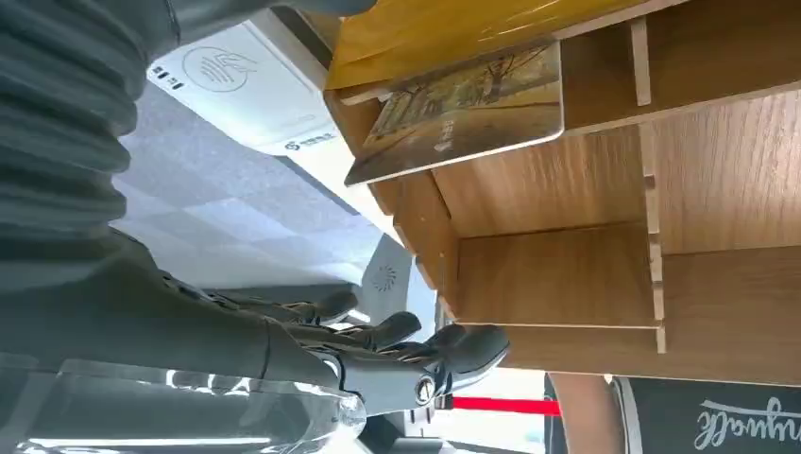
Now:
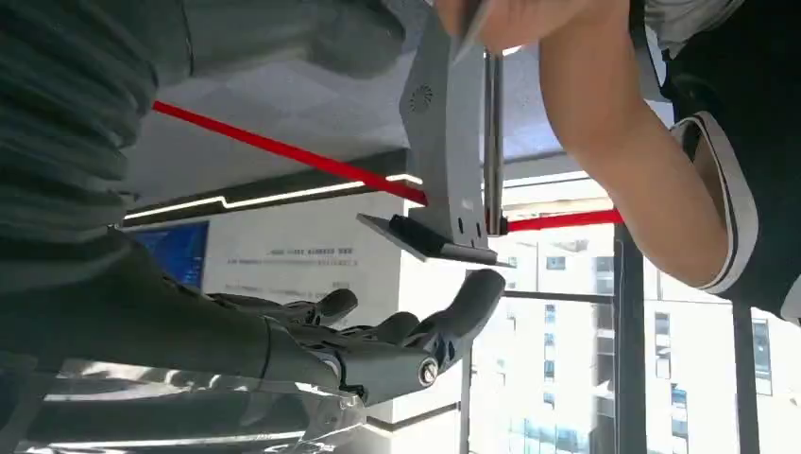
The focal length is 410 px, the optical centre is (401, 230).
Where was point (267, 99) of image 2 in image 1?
[222, 226]
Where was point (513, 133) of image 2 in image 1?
hidden
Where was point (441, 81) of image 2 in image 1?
[405, 266]
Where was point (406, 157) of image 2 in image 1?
[351, 291]
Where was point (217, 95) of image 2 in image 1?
[171, 215]
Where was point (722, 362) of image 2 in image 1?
out of view
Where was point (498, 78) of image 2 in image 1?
hidden
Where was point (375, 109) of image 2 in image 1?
[329, 249]
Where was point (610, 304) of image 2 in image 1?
out of view
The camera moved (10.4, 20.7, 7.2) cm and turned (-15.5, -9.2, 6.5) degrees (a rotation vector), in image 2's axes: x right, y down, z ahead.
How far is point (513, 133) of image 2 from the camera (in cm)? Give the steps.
Same point in image 1: hidden, so can't triangulate
Depth ≈ 316.8 cm
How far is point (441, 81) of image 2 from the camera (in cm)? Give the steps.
Same point in image 1: (405, 266)
Lens distortion: small
Without the rotation = (405, 266) rotated by (15.5, 9.2, -6.5) degrees = (470, 149)
Shift in y = 149 - 81 = 68 px
Pixels from centre = 149 - 230 = -81 px
Depth = (focal length * move down - pixels from centre * move ahead) / shift = (410 * 20.7 - (-81) * 7.2) / 68 = (8487 - (-583.2)) / 68 = 9070.2 / 68 = 133.4 cm
